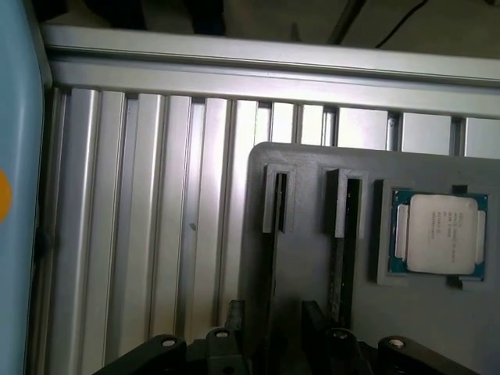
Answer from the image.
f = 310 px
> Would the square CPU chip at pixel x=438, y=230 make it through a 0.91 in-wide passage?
No
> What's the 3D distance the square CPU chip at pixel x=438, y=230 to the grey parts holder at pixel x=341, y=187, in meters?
0.061 m
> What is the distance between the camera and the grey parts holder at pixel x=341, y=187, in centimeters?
15.5 cm
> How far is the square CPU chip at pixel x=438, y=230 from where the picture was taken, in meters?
0.164 m
